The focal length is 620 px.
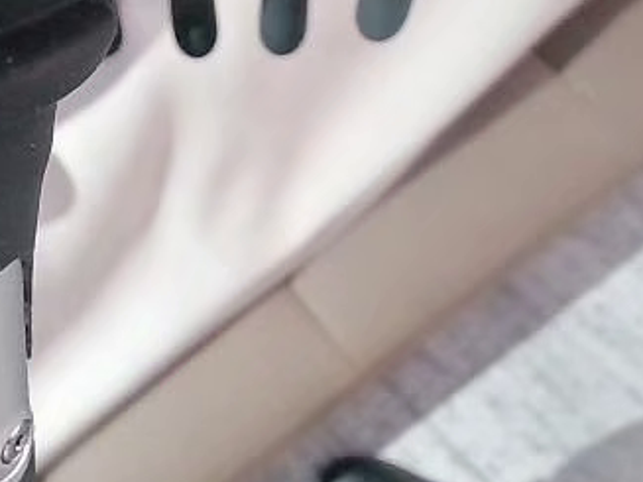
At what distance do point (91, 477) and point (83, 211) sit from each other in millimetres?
186

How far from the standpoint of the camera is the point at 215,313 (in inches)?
15.51

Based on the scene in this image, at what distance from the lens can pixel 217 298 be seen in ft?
1.274

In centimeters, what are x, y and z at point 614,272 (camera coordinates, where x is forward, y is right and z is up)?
(60.2, 24.5, -2.5)

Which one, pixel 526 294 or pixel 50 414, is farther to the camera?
pixel 526 294

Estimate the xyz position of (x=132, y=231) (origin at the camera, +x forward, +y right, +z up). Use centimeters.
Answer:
(33.7, -10.5, 0.5)

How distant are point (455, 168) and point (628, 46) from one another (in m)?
0.129

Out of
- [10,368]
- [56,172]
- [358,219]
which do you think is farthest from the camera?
[358,219]

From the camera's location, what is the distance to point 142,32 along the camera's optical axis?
0.951 feet

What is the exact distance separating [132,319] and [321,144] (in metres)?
0.154

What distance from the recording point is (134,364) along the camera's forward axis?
37.9 cm

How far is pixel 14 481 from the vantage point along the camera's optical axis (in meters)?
0.085

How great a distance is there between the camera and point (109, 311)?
351mm

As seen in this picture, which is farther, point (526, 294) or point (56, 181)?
point (526, 294)

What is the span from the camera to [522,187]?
42.0 cm

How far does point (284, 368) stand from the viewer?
0.404 metres

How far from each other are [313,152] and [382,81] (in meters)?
0.055

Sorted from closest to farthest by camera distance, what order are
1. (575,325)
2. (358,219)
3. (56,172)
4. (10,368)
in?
(10,368)
(56,172)
(358,219)
(575,325)

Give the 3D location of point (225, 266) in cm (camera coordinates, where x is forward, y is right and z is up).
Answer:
(37.8, -5.9, -1.6)

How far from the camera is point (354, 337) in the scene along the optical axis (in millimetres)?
408

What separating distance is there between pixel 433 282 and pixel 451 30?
151mm

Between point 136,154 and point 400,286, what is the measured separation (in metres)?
0.187
